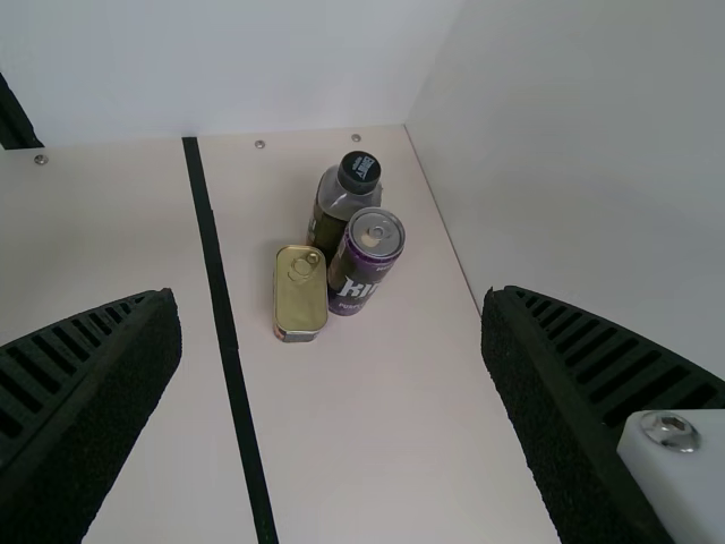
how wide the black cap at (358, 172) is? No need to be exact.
About 0.04 m.
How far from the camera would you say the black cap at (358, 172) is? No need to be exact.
About 0.42 m.
